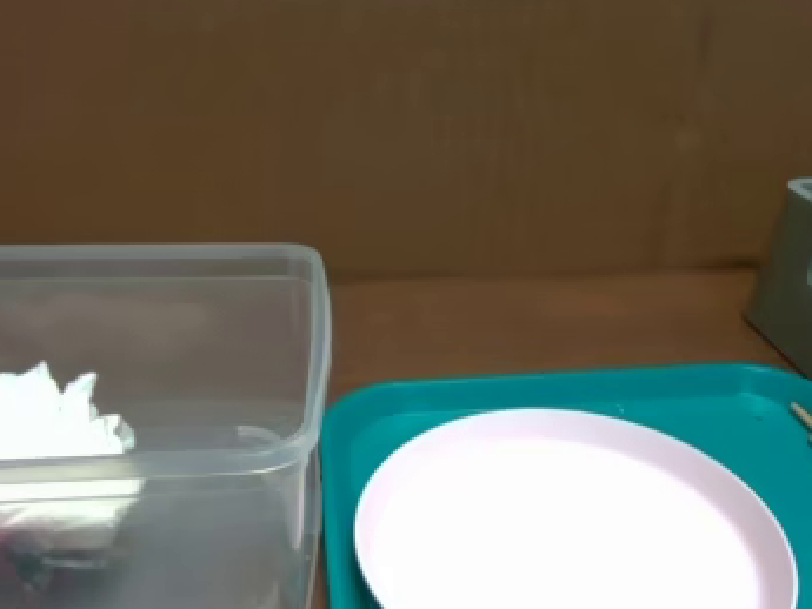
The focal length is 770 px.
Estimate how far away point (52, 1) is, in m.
0.488
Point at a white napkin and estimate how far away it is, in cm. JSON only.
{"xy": [10, 419], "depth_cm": 32.7}
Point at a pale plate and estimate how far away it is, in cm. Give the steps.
Location: (580, 565)
Endpoints: (358, 564), (794, 564)
Span in pixels = 794 - 358 = 436 px
True span ≈ 18.2 cm
Distance = focal length * true span / span in pixels = 770 * 18.2 / 436 = 32.1 cm
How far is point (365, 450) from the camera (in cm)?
40.9
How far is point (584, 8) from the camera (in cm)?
53.9
